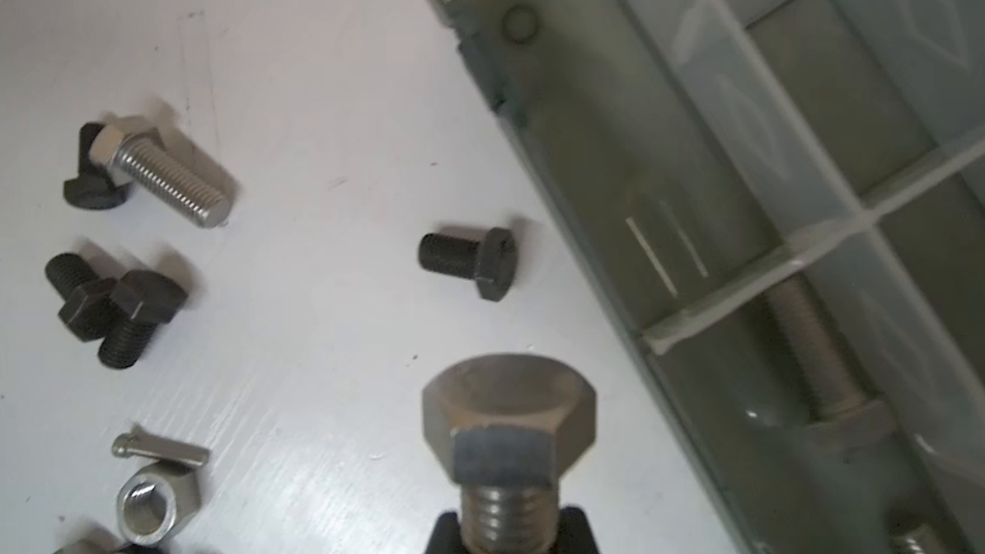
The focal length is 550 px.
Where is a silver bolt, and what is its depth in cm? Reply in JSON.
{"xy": [127, 151], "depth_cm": 21.3}
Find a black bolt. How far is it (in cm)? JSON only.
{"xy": [143, 295], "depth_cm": 20.4}
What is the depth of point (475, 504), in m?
0.07
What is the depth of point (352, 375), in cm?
21.0
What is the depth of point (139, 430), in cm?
21.7
